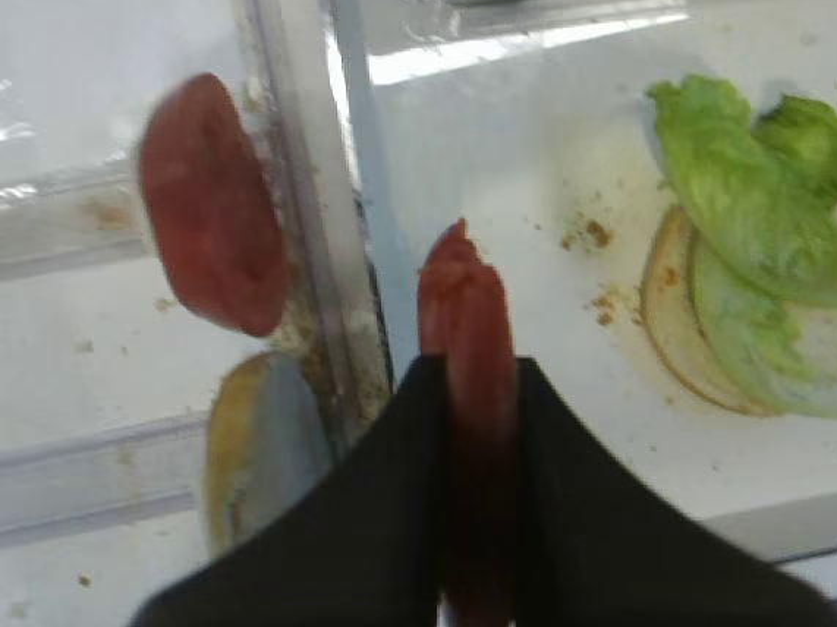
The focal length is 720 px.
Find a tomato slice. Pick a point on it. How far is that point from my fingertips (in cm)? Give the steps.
Where the fingertips would meet: pixel (477, 408), depth ≈ 12.1 cm
Tomato slice: pixel (207, 197), depth ≈ 20.1 cm
Ahead = object depth - fingertip depth = 20.1 - 12.1 = 8.0 cm
Right of the fingertips ≈ -7.5 cm
Down from the fingertips ≈ -4.1 cm
Distance = √(ahead² + right² + down²) = √(8.0² + (-7.5)² + (-4.1)²) = 11.7 cm
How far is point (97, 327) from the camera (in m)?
0.273
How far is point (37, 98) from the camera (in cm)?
26.3
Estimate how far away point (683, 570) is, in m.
0.060
